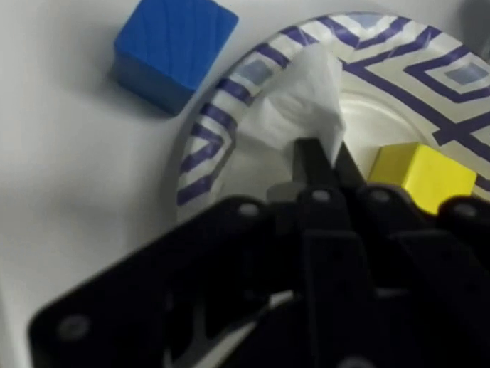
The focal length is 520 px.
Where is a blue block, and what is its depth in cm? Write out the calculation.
Location: (176, 30)
Edge pixels: (128, 19), (209, 68)
Size in pixels = √((209 − 128)² + (68 − 19)²) = 95 px
Real size ≈ 3.0 cm
Depth = focal length × real size ÷ size in pixels = 520 × 3.0 ÷ 95 = 16.4 cm
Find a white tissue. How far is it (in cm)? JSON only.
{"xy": [293, 112], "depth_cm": 17.7}
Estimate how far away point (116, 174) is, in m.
0.221
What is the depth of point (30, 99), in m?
0.219
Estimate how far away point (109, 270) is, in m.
0.100
